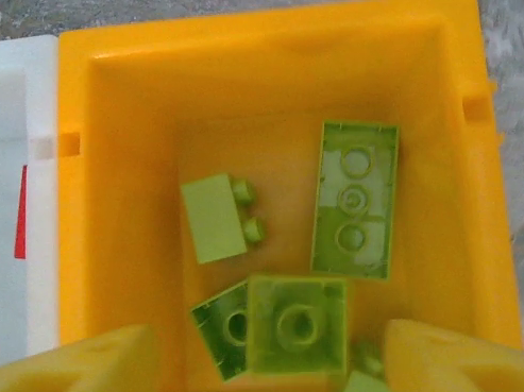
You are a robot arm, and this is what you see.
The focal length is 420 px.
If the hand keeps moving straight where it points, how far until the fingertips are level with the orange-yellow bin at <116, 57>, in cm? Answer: ~5.5 centimeters
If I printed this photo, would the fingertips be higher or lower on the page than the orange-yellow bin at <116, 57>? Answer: lower
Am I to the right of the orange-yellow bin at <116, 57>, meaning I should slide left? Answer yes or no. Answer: yes
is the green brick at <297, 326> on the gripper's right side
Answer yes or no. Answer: yes
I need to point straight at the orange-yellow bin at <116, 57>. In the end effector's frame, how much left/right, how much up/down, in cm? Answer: 4.4 centimeters to the left / 5.4 centimeters up
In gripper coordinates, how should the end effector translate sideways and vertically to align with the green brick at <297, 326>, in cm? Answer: 1.0 centimeters to the right / 3.8 centimeters down
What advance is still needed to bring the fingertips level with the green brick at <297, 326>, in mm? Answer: ~44 millimeters
